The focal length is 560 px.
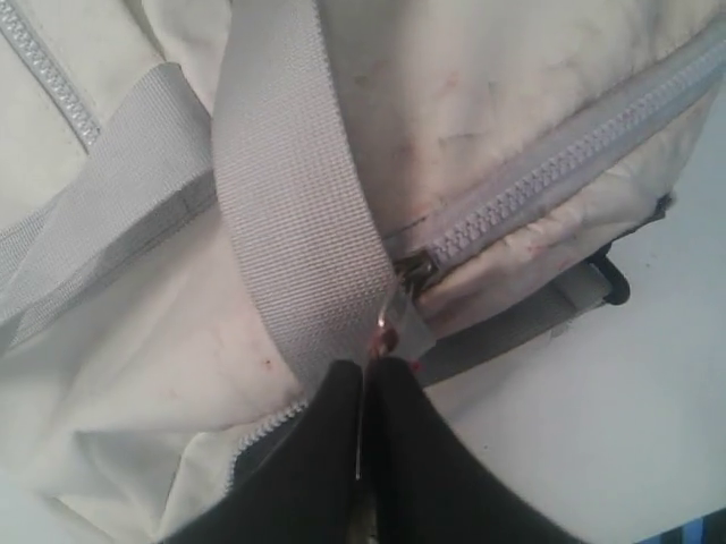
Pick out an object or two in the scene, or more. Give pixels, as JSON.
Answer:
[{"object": "grey toothed zipper", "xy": [567, 170]}]

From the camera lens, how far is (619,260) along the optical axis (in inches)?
13.58

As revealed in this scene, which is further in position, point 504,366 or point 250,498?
point 504,366

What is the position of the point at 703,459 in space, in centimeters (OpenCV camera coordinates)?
(22.9, 14.3, 37.8)

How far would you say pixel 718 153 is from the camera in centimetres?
36.5

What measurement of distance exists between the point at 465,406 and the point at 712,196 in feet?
0.708

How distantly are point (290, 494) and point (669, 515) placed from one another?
0.389m

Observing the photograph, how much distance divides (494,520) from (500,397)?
0.269 metres

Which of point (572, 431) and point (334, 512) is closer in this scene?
point (334, 512)

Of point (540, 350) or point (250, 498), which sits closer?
point (250, 498)

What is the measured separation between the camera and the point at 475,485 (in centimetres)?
7.3

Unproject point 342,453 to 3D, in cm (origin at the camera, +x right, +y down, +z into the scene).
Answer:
(-0.3, 3.0, 8.1)

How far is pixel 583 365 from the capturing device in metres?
0.342

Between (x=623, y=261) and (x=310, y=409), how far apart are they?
305mm

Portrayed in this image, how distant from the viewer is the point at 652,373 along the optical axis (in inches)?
14.20

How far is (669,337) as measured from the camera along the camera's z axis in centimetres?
36.3

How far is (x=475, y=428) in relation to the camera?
0.314 m

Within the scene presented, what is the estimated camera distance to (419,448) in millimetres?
82
